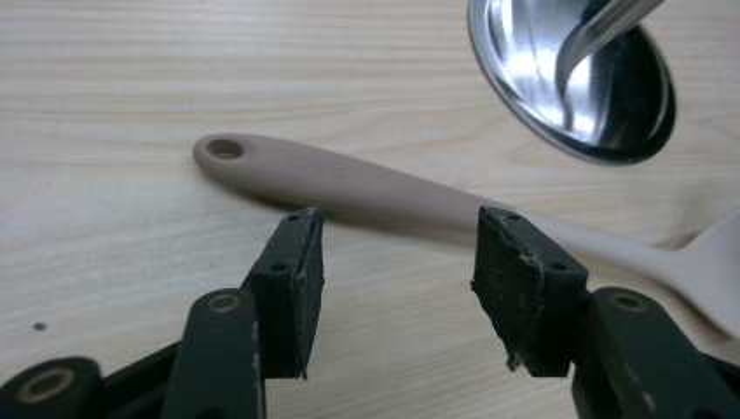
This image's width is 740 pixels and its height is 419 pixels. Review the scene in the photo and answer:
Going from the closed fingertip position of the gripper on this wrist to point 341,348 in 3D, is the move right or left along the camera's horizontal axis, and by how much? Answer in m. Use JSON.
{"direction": "left", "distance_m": 0.020}

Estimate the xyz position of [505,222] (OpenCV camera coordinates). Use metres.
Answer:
(0.033, 0.003, 0.092)

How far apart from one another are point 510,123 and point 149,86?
16.9 centimetres

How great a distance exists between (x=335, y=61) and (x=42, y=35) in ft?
0.373

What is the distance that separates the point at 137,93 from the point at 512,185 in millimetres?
169

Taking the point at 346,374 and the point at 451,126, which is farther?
the point at 451,126

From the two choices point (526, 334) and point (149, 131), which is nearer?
point (526, 334)

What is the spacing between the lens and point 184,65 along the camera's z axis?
15.6 cm

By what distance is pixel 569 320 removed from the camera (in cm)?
7.2

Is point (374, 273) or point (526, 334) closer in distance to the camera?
point (526, 334)

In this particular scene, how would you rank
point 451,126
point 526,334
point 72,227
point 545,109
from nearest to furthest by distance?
1. point 526,334
2. point 72,227
3. point 451,126
4. point 545,109

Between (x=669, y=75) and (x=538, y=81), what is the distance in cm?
10.8

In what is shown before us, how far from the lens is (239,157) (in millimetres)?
140

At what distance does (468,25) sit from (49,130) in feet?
0.668

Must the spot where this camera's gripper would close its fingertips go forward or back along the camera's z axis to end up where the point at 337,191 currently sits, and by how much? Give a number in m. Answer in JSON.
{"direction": "forward", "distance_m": 0.031}

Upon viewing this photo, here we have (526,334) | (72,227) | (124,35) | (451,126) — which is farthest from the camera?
(451,126)

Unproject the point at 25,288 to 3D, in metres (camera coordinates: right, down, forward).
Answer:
(-0.107, 0.025, 0.117)

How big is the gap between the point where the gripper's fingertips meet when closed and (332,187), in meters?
0.042

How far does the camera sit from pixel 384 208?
0.492ft

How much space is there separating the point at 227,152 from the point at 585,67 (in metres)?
0.213

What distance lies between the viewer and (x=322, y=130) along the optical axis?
16.5cm

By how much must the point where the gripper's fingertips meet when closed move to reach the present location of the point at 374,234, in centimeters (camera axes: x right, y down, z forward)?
(-0.8, 0.3, 4.3)

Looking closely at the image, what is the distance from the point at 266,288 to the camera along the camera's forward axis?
0.070 metres

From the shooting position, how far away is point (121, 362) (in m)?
0.118

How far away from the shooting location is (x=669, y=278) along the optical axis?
19.5cm

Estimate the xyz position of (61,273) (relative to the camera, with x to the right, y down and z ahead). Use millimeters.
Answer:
(-99, 20, 121)

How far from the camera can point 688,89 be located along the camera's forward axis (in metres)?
0.260
